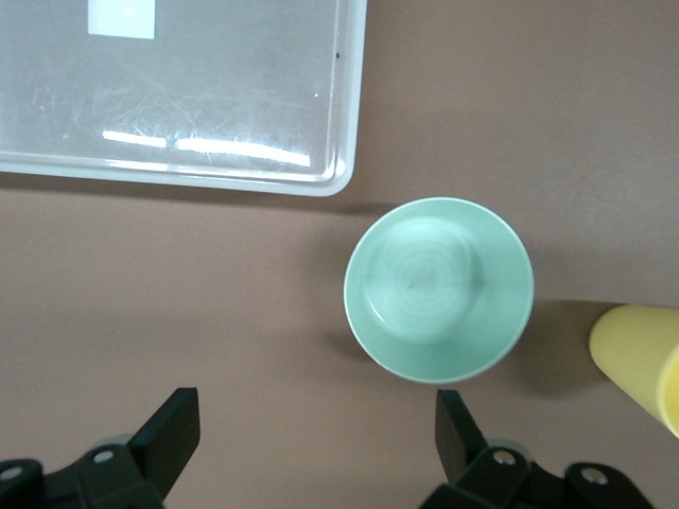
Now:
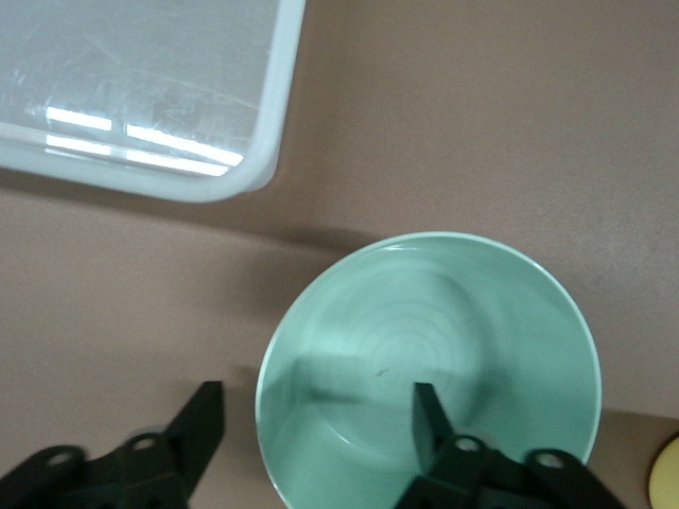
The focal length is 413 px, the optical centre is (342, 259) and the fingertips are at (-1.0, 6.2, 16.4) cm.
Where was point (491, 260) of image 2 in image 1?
[470, 213]
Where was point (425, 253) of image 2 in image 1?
[429, 212]
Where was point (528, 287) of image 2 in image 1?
[489, 227]
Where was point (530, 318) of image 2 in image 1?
[495, 246]
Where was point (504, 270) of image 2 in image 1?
[478, 219]
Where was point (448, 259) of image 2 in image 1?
[443, 214]
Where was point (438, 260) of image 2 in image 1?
[438, 215]
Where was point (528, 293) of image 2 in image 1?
[490, 230]
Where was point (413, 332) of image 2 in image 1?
[427, 260]
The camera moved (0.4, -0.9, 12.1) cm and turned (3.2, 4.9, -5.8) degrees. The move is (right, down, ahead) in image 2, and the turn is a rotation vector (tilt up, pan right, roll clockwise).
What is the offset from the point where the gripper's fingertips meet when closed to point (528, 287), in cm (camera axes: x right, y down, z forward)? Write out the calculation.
Same point in image 1: (489, 227)
Lens distortion: small
With the camera's turn undone = (489, 227) rotated by (-3.2, -4.9, 5.8) degrees = (451, 263)
Shift in x = 451 - 528 = -77 px
Pixels from centre = 451 - 342 = 109 px
Depth = (focal length * move right - pixels from centre * move ahead) / shift = (413 * 0.4 - 109 * 12.1) / (-77) = (165.2 - 1318.9) / (-77) = -1153.7 / (-77) = 15.0 cm
Right of the camera = (x - centre x) * depth / focal length = (528 - 342) * 15.0 / 413 = 6.8 cm
Down from the camera = (y - centre y) * depth / focal length = (287 - 259) * 15.0 / 413 = 1.0 cm
From the fingertips = (right, down, depth) - fingertips = (6.8, 1.0, 15.0) - (-1.0, 6.2, 16.4) = (7.8, -5.2, -1.4) cm
Between the fingers? no
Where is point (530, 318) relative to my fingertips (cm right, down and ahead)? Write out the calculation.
Same point in image 1: (495, 246)
Lens distortion: small
With the camera's turn undone = (495, 246) rotated by (-3.2, -4.9, 5.8) degrees = (455, 282)
Shift in x = 455 - 530 = -75 px
Pixels from centre = 455 - 342 = 113 px
Depth = (focal length * move right - pixels from centre * move ahead) / shift = (413 * 0.4 - 113 * 12.1) / (-75) = (165.2 - 1367.3) / (-75) = -1202.1 / (-75) = 16.0 cm
Right of the camera = (x - centre x) * depth / focal length = (530 - 342) * 16.0 / 413 = 7.3 cm
Down from the camera = (y - centre y) * depth / focal length = (318 - 259) * 16.0 / 413 = 2.3 cm
From the fingertips = (right, down, depth) - fingertips = (7.3, 2.3, 16.0) - (-1.0, 6.2, 16.4) = (8.3, -3.9, -0.4) cm
Between the fingers? no
